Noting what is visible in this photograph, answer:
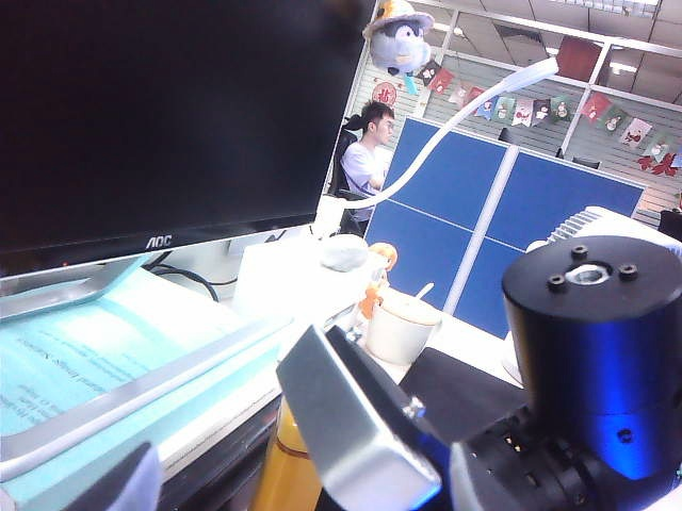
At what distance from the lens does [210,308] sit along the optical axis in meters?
0.46

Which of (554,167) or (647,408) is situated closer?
(647,408)

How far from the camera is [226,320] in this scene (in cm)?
44.5

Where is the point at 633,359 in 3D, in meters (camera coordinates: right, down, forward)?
(0.092, 0.033, 0.157)

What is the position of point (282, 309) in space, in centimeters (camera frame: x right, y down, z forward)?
(-8.2, 6.4, 58.7)

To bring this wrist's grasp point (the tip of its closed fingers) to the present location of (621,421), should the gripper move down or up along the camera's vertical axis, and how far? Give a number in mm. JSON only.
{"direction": "down", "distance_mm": 19}

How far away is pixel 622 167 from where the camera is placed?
4346mm

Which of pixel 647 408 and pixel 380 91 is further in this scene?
pixel 380 91

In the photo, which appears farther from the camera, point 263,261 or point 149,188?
point 263,261

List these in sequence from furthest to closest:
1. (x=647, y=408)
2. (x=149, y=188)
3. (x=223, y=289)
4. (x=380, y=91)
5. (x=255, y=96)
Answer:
(x=380, y=91), (x=223, y=289), (x=255, y=96), (x=149, y=188), (x=647, y=408)

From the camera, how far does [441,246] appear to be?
2455 mm

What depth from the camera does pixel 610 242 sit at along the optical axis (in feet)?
0.61

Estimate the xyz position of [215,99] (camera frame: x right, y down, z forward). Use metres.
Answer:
(-0.094, -0.110, 0.339)

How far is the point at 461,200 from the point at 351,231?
74.0cm

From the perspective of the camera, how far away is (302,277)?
0.57 meters

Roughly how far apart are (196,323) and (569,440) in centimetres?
32.4

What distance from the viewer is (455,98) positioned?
4.92 meters

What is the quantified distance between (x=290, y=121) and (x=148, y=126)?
17.3cm

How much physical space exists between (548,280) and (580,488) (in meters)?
0.08

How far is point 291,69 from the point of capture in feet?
1.36

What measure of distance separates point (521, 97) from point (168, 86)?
4.72m

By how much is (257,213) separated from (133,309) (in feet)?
0.44

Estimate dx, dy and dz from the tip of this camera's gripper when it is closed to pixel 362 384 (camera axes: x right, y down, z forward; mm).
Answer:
(14, 5, 67)

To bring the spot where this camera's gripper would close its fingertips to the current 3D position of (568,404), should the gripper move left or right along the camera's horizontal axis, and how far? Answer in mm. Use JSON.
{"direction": "right", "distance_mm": 87}

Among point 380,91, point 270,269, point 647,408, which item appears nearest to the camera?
point 647,408

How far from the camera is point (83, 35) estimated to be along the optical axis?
23.4 cm

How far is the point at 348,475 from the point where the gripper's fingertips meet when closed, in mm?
57
